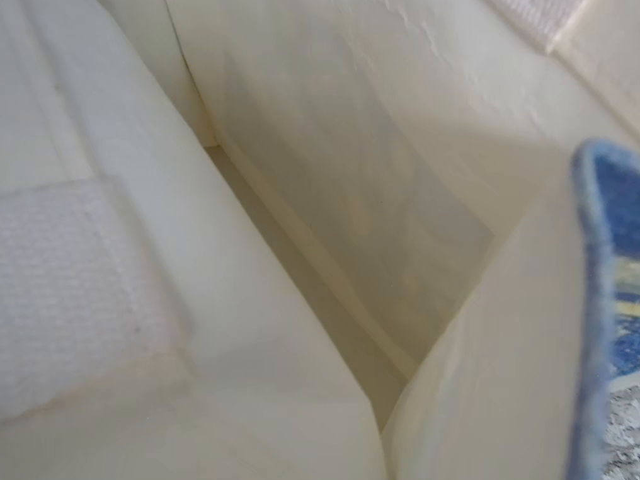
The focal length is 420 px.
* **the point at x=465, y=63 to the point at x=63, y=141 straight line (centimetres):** 10.9
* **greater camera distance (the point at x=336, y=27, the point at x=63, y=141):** point at x=336, y=27
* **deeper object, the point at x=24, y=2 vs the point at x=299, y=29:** point at x=299, y=29
